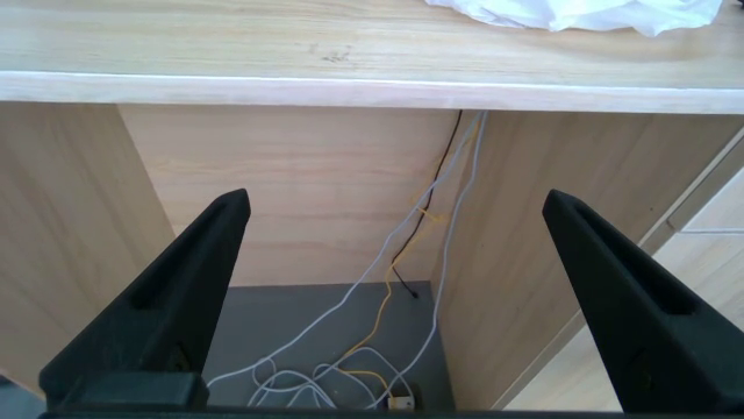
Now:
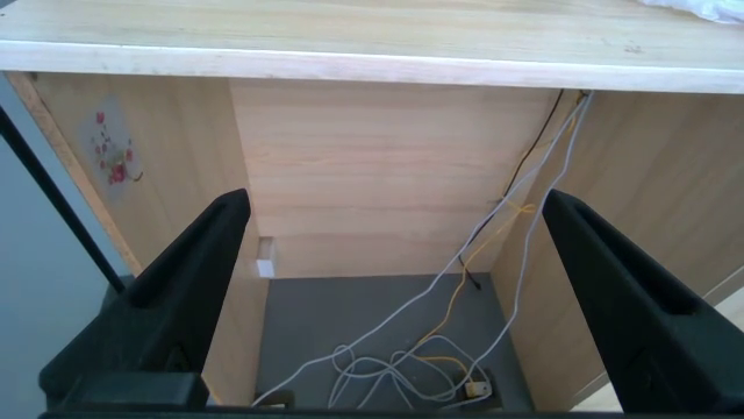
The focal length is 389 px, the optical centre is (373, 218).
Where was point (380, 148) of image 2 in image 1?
[284, 155]
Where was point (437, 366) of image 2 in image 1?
[361, 380]
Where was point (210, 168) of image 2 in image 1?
[65, 178]
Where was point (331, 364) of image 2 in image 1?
[250, 377]
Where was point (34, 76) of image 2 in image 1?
out of view
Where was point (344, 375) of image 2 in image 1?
[262, 389]
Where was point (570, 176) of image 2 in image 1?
[478, 184]
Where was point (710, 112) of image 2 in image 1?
[575, 119]
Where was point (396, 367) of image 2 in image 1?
[317, 381]
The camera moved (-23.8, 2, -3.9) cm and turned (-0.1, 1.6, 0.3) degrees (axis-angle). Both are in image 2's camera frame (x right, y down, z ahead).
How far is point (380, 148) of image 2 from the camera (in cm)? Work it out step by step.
Same point in image 1: (284, 155)
Lens distortion: small
Without the rotation = (284, 155) rotated by (0.1, -1.6, -0.3) degrees = (272, 154)
Parallax in x = 272 − 380 = -108 px
Pixels from centre = 272 − 373 = -101 px
Depth = (focal length × move right − pixels from centre × move ahead) ÷ parallax = (389 × (-23.8) − (-101) × (-3.9)) ÷ (-108) = (-9258.2 − 393.9) ÷ (-108) = -9652.1 ÷ (-108) = 89.4 cm
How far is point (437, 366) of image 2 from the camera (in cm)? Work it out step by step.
Same point in image 1: (361, 380)
Lens distortion: small
Without the rotation = (361, 380) rotated by (0.1, -1.6, -0.3) degrees = (351, 379)
Parallax in x = 351 − 437 = -86 px
Pixels from centre = 351 − 373 = -22 px
Depth = (focal length × move right − pixels from centre × move ahead) ÷ parallax = (389 × (-23.8) − (-22) × (-3.9)) ÷ (-86) = (-9258.2 − 85.8) ÷ (-86) = -9344 ÷ (-86) = 108.7 cm
